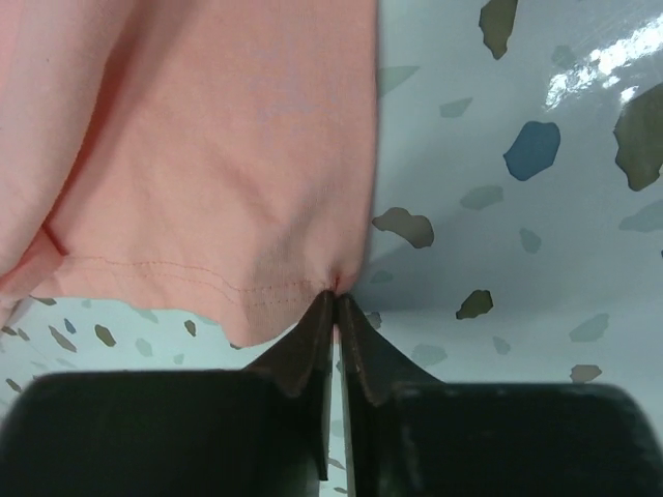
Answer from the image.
the surface at [343, 462] depth from viewpoint:
8.3 inches.
the surface at [136, 210] depth value:
6.1 inches.
range to the surface at [319, 53]:
4.1 inches.
